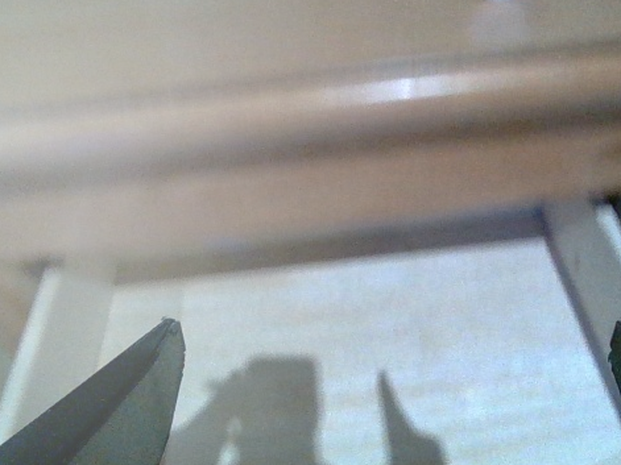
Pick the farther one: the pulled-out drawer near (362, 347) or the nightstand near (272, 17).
pulled-out drawer
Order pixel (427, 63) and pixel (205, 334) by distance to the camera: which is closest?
pixel (427, 63)
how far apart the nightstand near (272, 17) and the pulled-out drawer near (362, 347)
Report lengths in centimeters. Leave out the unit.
20.1
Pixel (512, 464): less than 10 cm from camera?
nope
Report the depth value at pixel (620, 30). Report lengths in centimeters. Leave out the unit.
18.8
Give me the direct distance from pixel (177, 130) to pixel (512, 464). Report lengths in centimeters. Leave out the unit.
23.7
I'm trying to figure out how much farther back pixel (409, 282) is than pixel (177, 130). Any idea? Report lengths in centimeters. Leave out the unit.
15.3
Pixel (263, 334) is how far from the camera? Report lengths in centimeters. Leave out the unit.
34.1
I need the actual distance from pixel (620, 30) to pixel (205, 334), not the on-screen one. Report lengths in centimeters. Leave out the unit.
28.2
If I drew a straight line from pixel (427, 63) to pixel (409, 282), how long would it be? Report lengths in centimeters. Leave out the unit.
18.8
